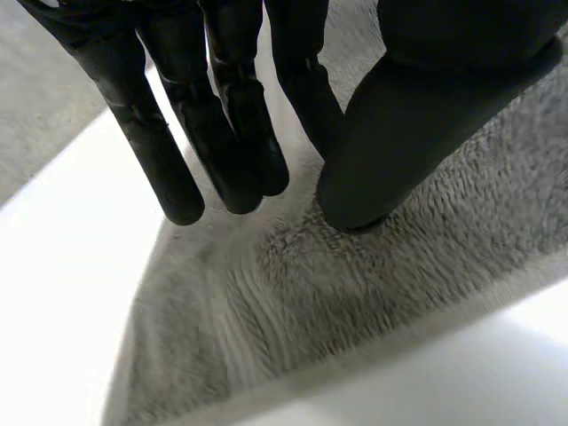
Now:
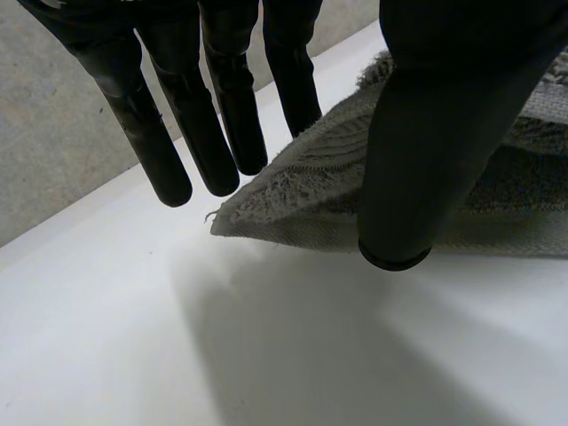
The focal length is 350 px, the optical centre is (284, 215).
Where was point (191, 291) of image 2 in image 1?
[142, 312]
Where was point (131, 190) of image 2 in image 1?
[44, 203]
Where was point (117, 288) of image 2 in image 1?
[59, 324]
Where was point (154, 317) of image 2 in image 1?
[110, 348]
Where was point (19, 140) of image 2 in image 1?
out of view
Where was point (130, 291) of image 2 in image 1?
[75, 325]
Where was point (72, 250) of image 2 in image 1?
out of view
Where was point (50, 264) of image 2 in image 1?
out of view
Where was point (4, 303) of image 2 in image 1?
out of view
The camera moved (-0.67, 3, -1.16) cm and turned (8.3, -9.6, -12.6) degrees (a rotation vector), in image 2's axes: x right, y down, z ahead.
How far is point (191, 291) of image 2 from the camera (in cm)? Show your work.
Match in image 1: (142, 312)
Lens distortion: small
With the camera's turn undone = (142, 312) rotated by (-8.3, 9.6, 12.6) degrees = (179, 334)
Parallax in y = 334 − 291 = 43 px
Pixels from centre = 334 − 215 = 119 px
Depth = (focal length × move down − pixels from centre × move ahead) / parallax = (350 × 3 − 119 × (-1.16)) / 43 = (1050 − (-138.04)) / 43 = 1188.04 / 43 = 27.6 cm
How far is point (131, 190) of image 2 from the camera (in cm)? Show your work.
Match in image 1: (44, 203)
Lens distortion: small
With the camera's turn undone = (44, 203) rotated by (-8.3, 9.6, 12.6) degrees = (125, 211)
Parallax in y = 211 − 190 = 21 px
Pixels from centre = 211 − 215 = -4 px
Depth = (focal length × move down − pixels from centre × move ahead) / parallax = (350 × 3 − (-4) × (-1.16)) / 21 = (1050 − 4.64) / 21 = 1045.36 / 21 = 49.8 cm
